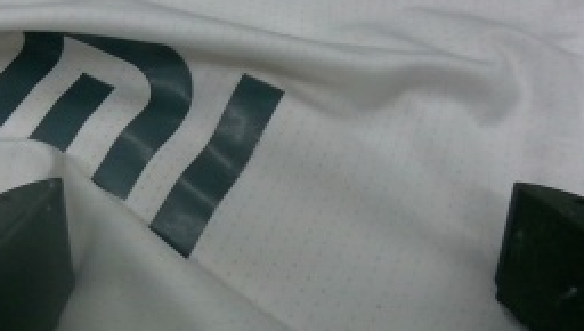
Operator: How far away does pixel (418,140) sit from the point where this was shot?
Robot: 5.1 inches or so.
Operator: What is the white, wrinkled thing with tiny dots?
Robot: It is a piece of fabric, possibly a sports shirt.
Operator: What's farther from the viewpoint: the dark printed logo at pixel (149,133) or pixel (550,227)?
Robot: The dark printed logo at pixel (149,133), I'd say.
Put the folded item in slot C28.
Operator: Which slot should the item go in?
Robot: Slot C28
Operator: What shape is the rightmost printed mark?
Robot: It is a long, slanted bar.
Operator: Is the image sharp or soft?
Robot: Slightly soft and grainy
